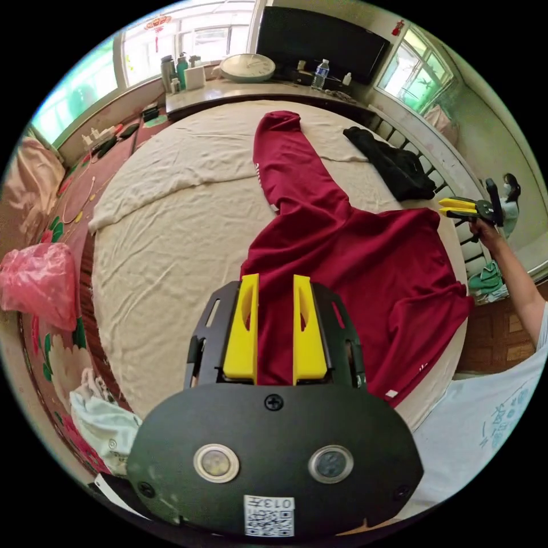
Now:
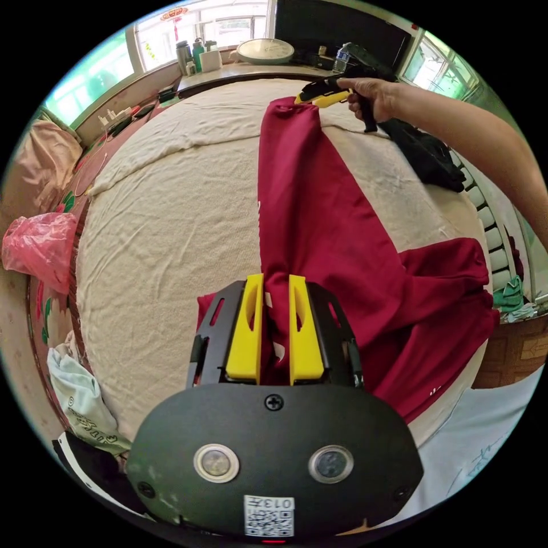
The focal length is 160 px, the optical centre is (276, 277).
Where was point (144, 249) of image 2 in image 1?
[179, 288]
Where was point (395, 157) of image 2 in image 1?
[374, 181]
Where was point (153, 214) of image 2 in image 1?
[180, 254]
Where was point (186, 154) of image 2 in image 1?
[198, 191]
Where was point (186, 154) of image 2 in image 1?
[199, 191]
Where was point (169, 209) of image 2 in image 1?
[197, 249]
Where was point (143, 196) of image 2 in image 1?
[163, 235]
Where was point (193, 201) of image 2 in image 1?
[219, 242]
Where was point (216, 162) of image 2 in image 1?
[231, 202]
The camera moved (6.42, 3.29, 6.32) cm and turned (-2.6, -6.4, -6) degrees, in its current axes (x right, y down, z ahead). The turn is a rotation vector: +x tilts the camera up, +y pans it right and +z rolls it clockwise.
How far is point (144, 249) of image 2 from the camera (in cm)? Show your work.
Match in image 1: (179, 288)
Lens distortion: too large to triangulate
Depth: about 18.8 cm
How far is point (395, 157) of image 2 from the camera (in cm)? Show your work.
Match in image 1: (374, 181)
Lens distortion: too large to triangulate
Depth: about 27.1 cm
